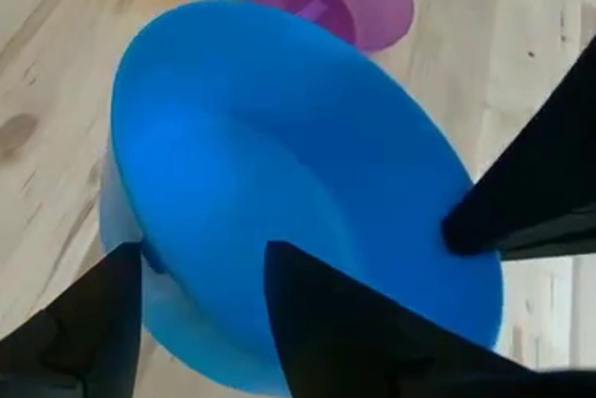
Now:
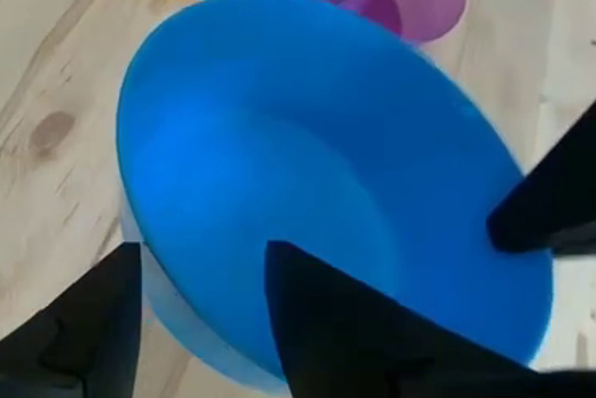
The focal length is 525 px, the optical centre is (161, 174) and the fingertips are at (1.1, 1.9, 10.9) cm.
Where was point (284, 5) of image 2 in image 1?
[254, 15]
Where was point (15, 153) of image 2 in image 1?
out of view
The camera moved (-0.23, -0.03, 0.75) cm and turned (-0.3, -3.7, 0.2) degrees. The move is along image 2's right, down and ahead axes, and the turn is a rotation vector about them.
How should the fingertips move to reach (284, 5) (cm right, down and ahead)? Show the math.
In image 1: (254, 15)
Lens distortion: too large to triangulate
Estimated depth ~ 15.6 cm
Right of the camera = (x - centre x) * depth / focal length = (284 - 161) * 15.6 / 525 = 3.7 cm
Down from the camera = (y - centre y) * depth / focal length = (5 - 174) * 15.6 / 525 = -5.0 cm
From the fingertips = (right, down, depth) - fingertips = (3.7, -5.0, 15.6) - (1.1, 1.9, 10.9) = (2.6, -6.9, 4.7) cm
Would the fingertips close on that exact spot? no
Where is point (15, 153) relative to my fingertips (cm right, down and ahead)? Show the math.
In image 1: out of view, so can't triangulate
Estimated depth ~ 28.4 cm
Right of the camera = (x - centre x) * depth / focal length = (15 - 161) * 28.4 / 525 = -7.9 cm
Down from the camera = (y - centre y) * depth / focal length = (153 - 174) * 28.4 / 525 = -1.1 cm
From the fingertips = (right, down, depth) - fingertips = (-7.9, -1.1, 28.4) - (1.1, 1.9, 10.9) = (-9.0, -3.0, 17.5) cm
Would the fingertips close on that exact spot? no
